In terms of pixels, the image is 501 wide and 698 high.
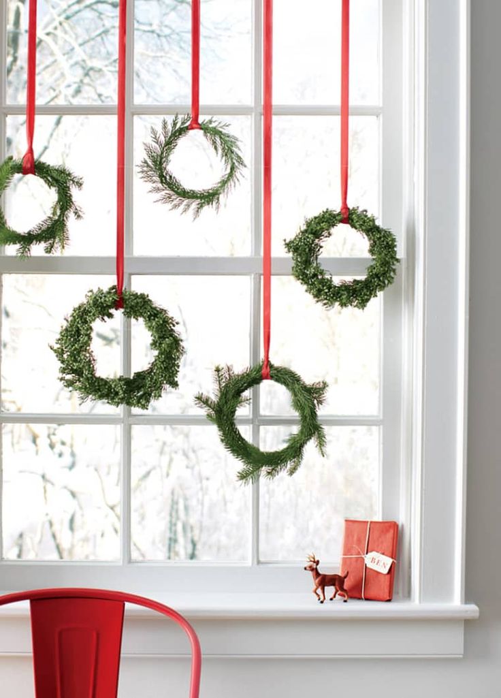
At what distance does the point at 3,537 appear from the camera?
1924 millimetres

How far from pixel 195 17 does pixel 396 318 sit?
0.94 metres

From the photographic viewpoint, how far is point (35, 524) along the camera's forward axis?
1921 mm

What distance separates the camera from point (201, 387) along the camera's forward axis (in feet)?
6.26

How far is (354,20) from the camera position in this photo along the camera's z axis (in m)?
1.92

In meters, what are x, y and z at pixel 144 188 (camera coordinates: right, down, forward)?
(-0.29, -0.44, 1.92)

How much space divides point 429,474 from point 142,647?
33.2 inches

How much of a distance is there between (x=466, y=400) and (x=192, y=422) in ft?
2.34

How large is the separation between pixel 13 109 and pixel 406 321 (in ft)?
3.97

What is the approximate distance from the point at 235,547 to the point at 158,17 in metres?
1.47

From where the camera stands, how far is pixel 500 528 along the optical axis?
179 centimetres

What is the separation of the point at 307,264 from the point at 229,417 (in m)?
0.44

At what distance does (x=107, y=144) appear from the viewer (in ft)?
6.34

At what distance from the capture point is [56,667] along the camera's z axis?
5.31ft

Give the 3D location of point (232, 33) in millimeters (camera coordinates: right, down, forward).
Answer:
(-50, -869, 1923)

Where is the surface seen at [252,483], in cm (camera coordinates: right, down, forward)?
(0, 36, 187)

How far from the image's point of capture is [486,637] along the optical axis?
70.8 inches

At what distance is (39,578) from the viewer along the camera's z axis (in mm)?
1894
